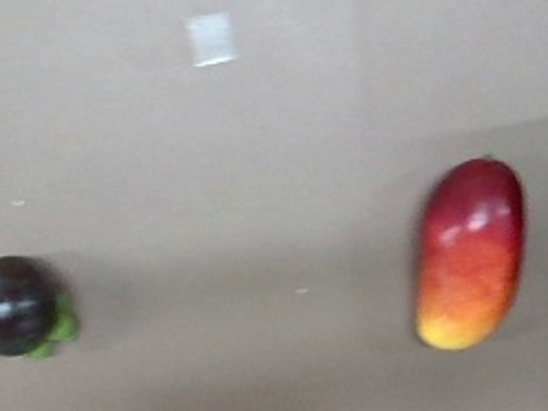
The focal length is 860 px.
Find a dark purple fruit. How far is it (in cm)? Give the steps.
Position in the image: (14, 297)
Opposite edges: (12, 257), (12, 354)
Apparent size = 354 - 257 = 97 px
Actual size ≈ 5.9 cm
Distance = focal length × actual size / apparent size = 860 × 5.9 / 97 = 52.3 cm
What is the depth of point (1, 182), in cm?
54.8
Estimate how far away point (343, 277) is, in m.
0.562
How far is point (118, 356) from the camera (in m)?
0.571
